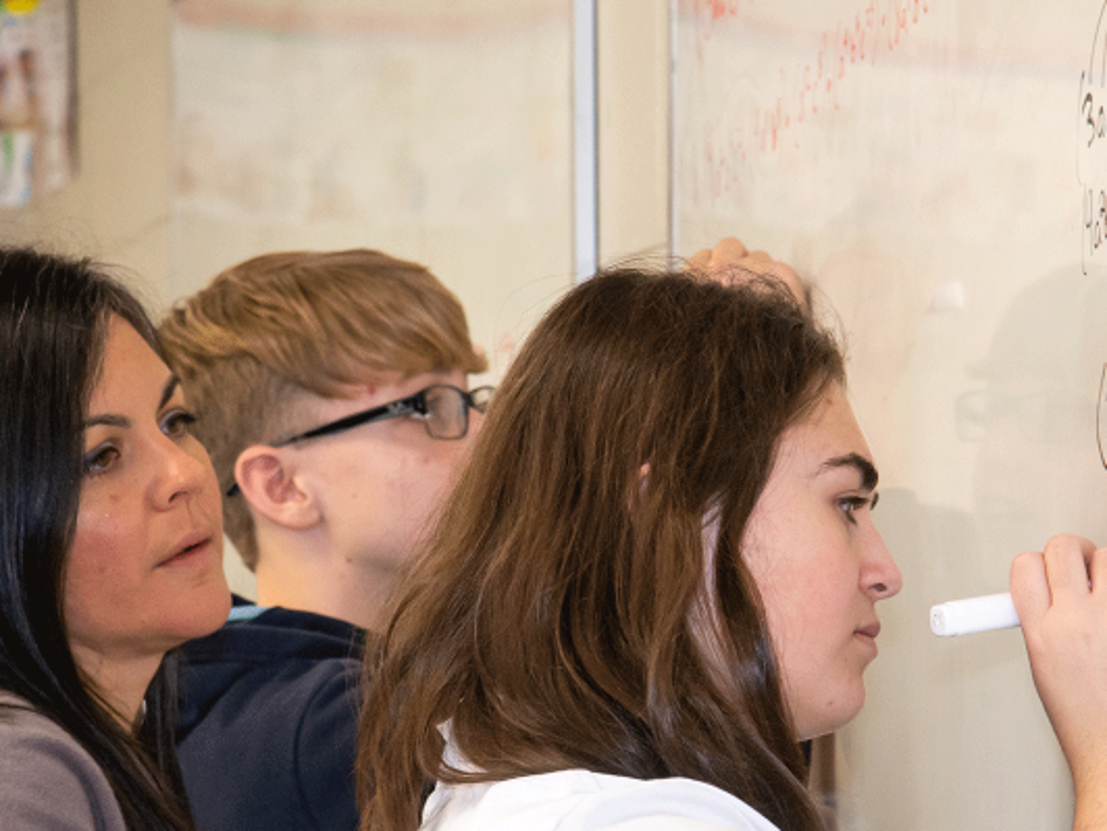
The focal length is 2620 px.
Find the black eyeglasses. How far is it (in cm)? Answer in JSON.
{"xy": [415, 405], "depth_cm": 149.9}
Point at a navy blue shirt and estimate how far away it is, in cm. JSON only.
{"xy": [281, 827], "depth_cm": 135.0}
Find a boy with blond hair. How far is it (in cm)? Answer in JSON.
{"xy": [327, 569], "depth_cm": 149.9}
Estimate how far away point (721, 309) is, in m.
1.032
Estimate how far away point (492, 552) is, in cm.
102.2
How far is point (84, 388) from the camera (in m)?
1.207
